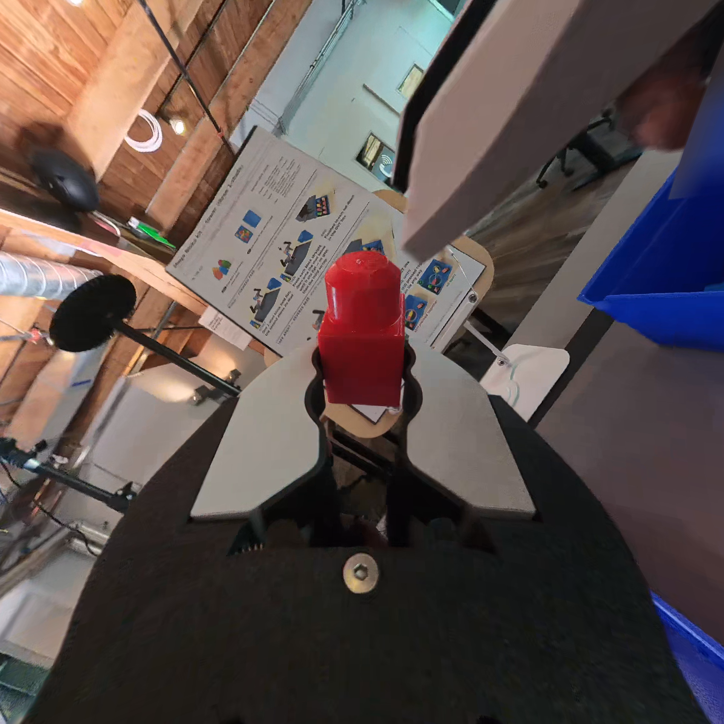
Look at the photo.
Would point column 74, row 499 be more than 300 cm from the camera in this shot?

Yes

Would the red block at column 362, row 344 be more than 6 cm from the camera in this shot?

Yes

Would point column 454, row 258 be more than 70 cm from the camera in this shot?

No

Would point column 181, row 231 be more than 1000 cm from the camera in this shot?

No

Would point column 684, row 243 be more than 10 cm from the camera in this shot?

Yes

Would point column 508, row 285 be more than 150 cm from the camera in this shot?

Yes

